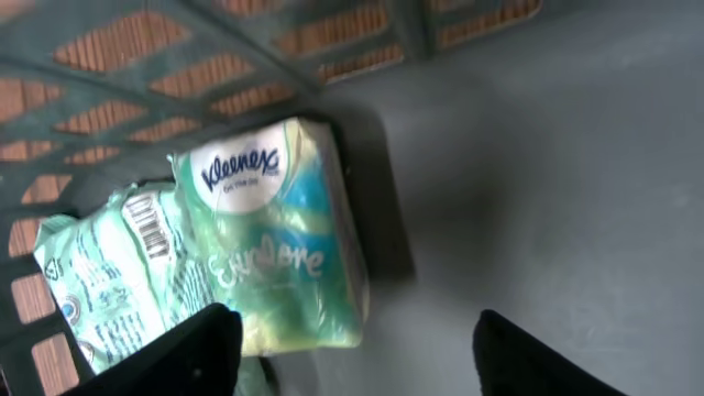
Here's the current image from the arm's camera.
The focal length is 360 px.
Distance from the jaw tips to the basket at (528, 165) along the approach axis?
[A] 0.038 metres [B] 0.084 metres
A
Distance from the jaw tips to the paler green wrapper at (110, 281) along the approach axis?
[A] 0.041 metres [B] 0.060 metres
A
Distance from the jaw tips to the green Kleenex tissue pack at (281, 242) along the approach axis? In meters, please.
0.023 metres
